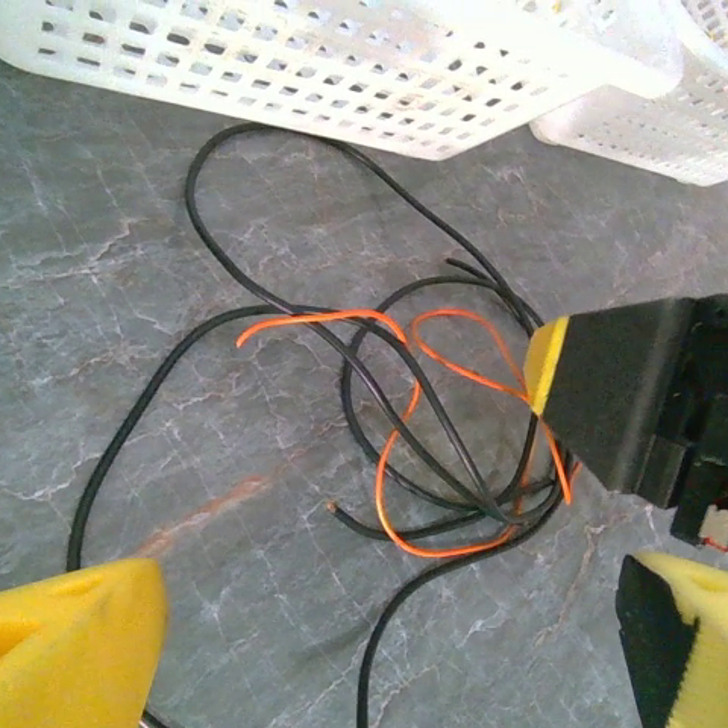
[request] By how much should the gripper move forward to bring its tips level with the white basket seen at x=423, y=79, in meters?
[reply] I'd say 0.159 m.
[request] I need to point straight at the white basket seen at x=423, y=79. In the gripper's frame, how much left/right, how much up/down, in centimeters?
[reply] It's 1.1 cm to the right and 7.2 cm up in the gripper's frame.
